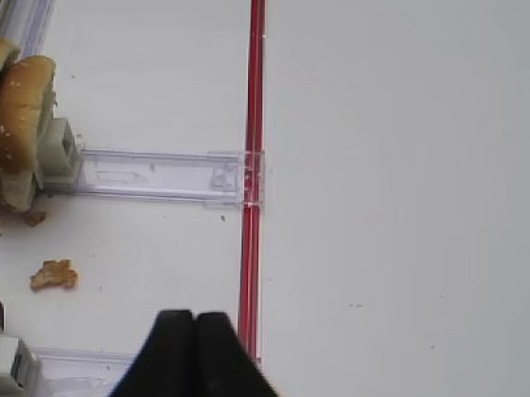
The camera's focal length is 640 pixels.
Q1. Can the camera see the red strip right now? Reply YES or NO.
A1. YES

